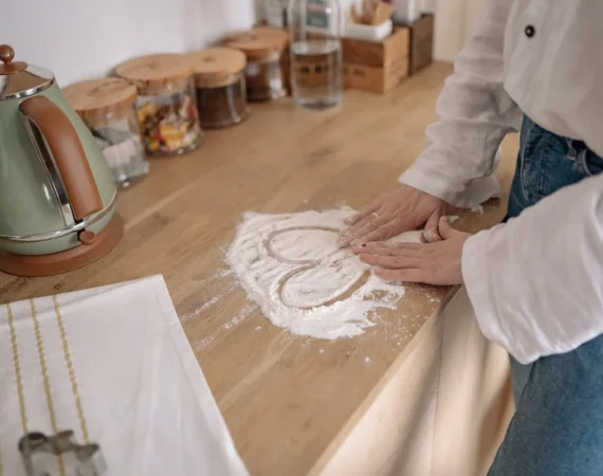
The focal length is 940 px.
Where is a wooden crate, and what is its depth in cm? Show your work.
Pixel: (377, 61)
Edge pixels: (344, 76), (409, 47)
Span in the image = sqrt((409 - 344)**2 + (76 - 47)**2) = 71 px
Physical span ~ 11.9 cm
Distance from the camera = focal length * physical span / span in the image = 940 * 11.9 / 71 = 157.5 cm
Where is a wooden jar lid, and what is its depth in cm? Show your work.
Pixel: (156, 70)
Edge pixels: (115, 73), (192, 66)
Span in the image = sqrt((192 - 115)**2 + (73 - 66)**2) = 77 px
Physical span ~ 10.9 cm
Distance from the camera = focal length * physical span / span in the image = 940 * 10.9 / 77 = 133.1 cm
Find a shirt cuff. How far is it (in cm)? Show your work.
Pixel: (481, 287)
Edge pixels: (471, 237), (492, 340)
Span in the image = sqrt((492 - 471)**2 + (340 - 237)**2) = 105 px
Physical span ~ 11.1 cm
Distance from the camera = focal length * physical span / span in the image = 940 * 11.1 / 105 = 99.4 cm
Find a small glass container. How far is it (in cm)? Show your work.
Pixel: (112, 124)
Edge pixels: (92, 79), (138, 179)
Span in the image = sqrt((138 - 92)**2 + (179 - 79)**2) = 110 px
Physical span ~ 14.8 cm
Distance from the camera = focal length * physical span / span in the image = 940 * 14.8 / 110 = 126.5 cm
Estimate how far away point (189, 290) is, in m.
1.088
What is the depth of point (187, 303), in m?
1.069
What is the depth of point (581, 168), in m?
0.995
